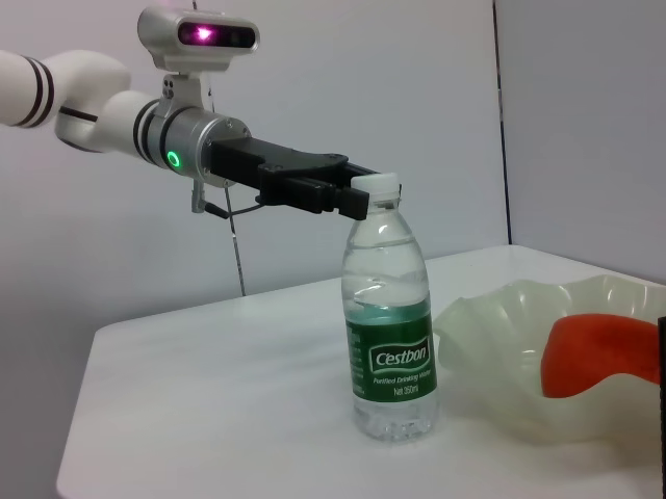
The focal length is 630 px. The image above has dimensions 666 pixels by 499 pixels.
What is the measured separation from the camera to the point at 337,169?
41.7 cm

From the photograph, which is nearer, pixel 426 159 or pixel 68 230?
pixel 68 230

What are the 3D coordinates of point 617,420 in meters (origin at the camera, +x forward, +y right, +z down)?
(0.380, 0.165, 0.101)

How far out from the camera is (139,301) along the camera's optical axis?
84.9 cm

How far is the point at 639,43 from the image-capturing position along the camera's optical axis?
0.664 metres

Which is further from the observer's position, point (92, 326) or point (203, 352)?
point (92, 326)

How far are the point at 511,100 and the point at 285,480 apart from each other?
67.8 centimetres

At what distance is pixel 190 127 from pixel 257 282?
18.14 inches

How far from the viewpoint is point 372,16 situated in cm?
85.9

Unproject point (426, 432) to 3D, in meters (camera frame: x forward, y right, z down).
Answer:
(0.433, 0.059, 0.125)

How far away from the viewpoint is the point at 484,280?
78.8 centimetres

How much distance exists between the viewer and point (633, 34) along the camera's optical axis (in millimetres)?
670

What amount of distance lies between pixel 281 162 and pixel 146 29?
0.453 ft

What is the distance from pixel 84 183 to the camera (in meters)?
0.807

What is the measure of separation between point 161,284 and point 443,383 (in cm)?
48.0

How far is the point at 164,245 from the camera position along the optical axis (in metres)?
0.849

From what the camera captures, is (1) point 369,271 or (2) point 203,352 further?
(2) point 203,352
